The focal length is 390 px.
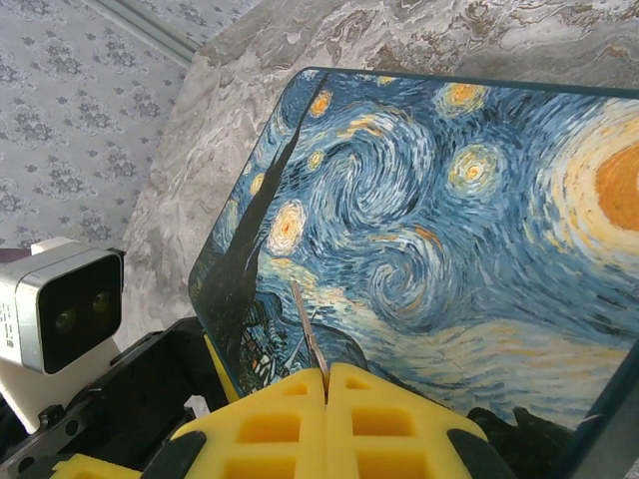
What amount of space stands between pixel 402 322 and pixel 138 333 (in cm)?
40.4

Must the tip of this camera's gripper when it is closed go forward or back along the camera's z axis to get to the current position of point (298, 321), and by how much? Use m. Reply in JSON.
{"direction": "forward", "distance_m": 0.035}

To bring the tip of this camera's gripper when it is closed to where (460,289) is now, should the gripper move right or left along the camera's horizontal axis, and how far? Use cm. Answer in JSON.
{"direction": "right", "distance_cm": 3.1}

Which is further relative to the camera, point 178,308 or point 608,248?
point 178,308

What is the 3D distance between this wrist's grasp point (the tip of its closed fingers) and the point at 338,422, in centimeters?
2.8

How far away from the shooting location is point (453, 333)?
87mm

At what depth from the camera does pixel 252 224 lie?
0.170 m

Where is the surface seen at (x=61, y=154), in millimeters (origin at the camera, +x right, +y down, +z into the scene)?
(-394, -129, 585)

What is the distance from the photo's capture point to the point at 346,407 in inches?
2.81

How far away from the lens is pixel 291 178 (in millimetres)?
159

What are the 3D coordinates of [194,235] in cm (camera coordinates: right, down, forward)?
(-13.1, -0.4, 40.2)

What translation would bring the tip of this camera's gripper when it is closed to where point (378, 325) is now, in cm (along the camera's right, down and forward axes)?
(1.4, -1.3, 1.0)

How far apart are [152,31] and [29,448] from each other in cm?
68.3

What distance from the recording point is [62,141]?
58.5 cm

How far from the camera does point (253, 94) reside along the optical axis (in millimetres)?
411

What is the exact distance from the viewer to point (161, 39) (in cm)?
64.9

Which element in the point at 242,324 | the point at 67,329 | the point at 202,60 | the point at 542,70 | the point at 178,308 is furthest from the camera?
the point at 202,60

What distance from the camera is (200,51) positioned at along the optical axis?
626 millimetres

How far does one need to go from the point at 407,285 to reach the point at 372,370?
24 millimetres

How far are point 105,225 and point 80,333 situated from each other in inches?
22.17

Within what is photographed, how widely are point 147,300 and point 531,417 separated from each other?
17.23 inches

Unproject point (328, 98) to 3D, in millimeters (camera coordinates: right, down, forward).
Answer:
(3, -57, 158)

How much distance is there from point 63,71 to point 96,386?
613 millimetres

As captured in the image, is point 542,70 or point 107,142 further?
point 107,142

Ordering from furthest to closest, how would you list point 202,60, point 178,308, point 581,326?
point 202,60
point 178,308
point 581,326

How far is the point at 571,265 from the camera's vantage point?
7.4cm
